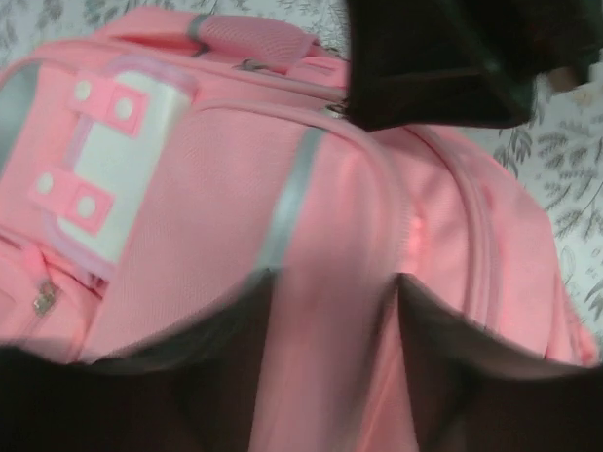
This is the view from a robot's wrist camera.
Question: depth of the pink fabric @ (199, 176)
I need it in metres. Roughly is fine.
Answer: 0.21 metres

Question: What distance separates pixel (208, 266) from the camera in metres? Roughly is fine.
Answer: 0.20 metres

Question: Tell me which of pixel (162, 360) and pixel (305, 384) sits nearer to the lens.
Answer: pixel (162, 360)

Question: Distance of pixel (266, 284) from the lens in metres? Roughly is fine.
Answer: 0.13 metres

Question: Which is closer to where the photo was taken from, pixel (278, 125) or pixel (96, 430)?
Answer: pixel (96, 430)

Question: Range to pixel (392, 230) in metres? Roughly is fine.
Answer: 0.15 metres

